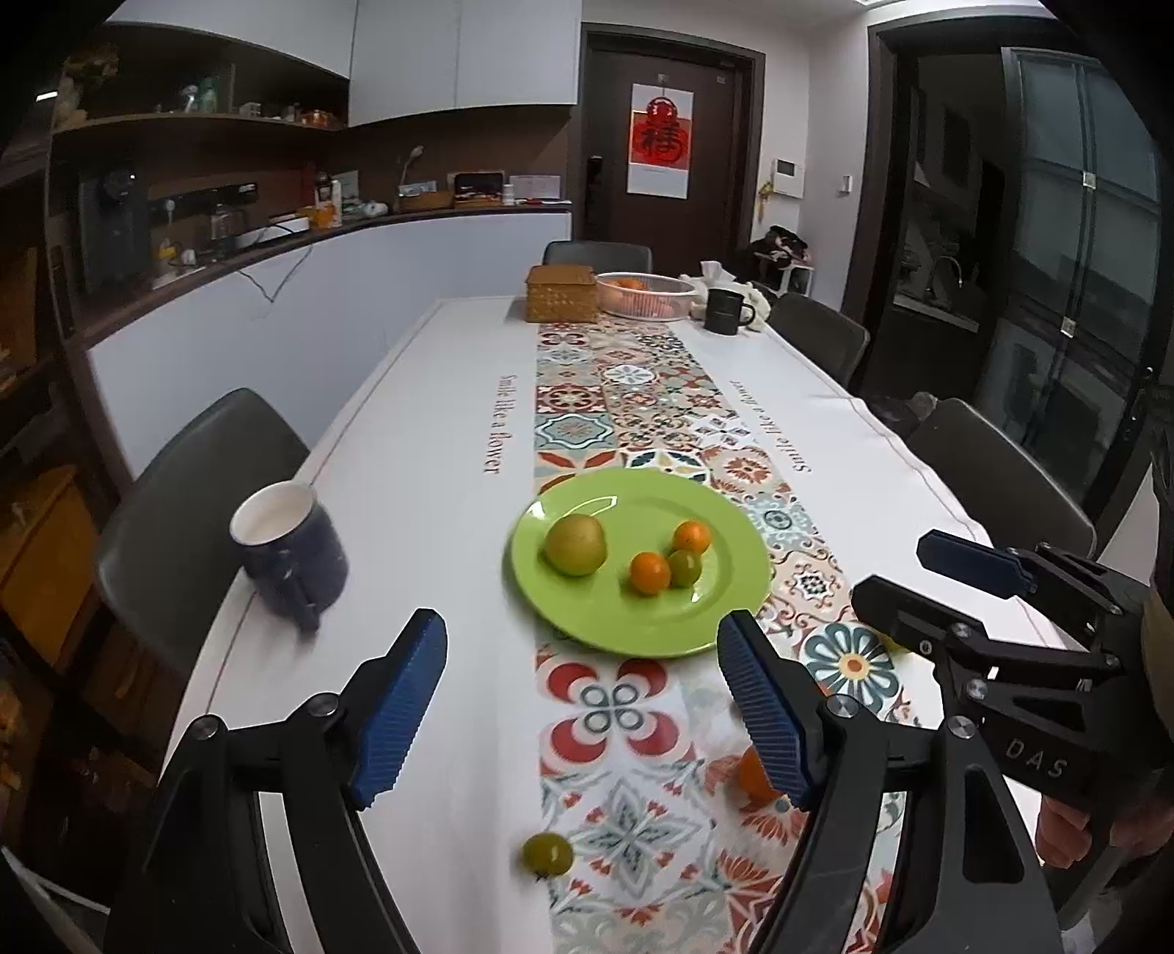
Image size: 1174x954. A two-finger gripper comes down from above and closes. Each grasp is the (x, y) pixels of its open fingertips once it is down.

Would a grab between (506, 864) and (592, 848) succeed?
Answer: Yes

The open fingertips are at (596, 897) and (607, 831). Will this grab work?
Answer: No

